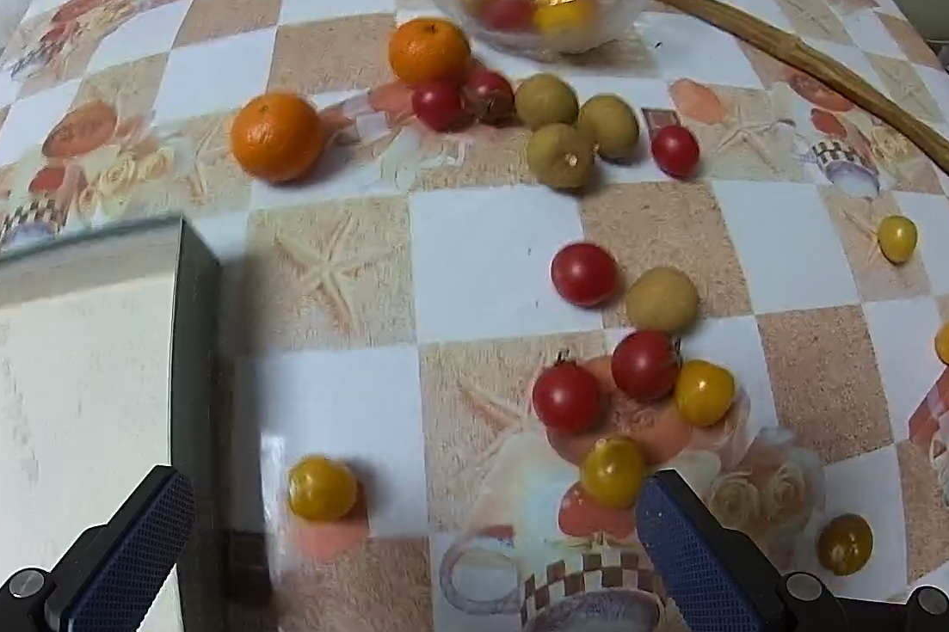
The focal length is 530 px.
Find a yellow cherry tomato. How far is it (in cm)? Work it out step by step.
Pixel: (323, 487)
Opposite edges: (287, 487), (360, 493)
Size in the image = √((360 − 287)² + (493 − 487)²) = 73 px
True size ≈ 2.2 cm
Distance = focal length × true size / size in the image = 530 × 2.2 / 73 = 16.0 cm
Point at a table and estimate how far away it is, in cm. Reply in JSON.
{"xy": [493, 239], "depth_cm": 19.8}
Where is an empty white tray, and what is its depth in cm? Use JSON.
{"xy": [36, 383], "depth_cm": 18.3}
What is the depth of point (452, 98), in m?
0.208
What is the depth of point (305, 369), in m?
0.183
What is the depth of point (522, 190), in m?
0.206
